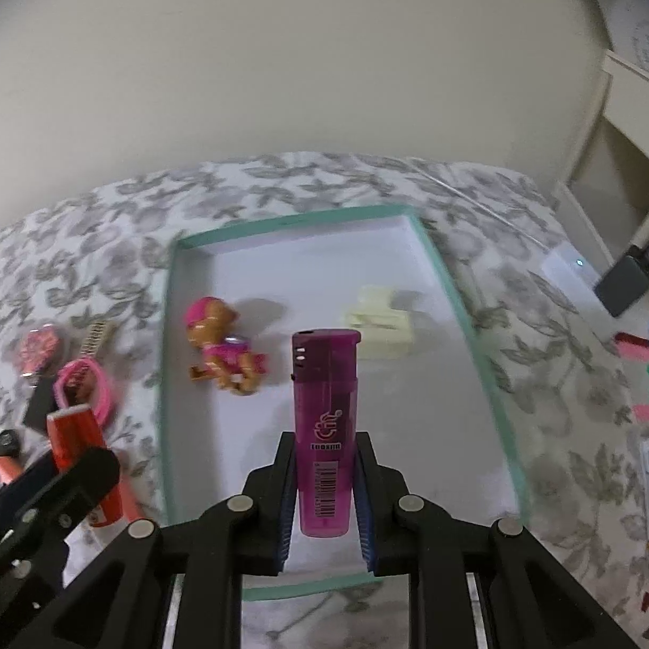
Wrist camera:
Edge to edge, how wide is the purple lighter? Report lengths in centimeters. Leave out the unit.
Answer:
1.9
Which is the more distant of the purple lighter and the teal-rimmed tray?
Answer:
teal-rimmed tray
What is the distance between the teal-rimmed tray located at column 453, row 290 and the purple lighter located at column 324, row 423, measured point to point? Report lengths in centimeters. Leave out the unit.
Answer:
18.9
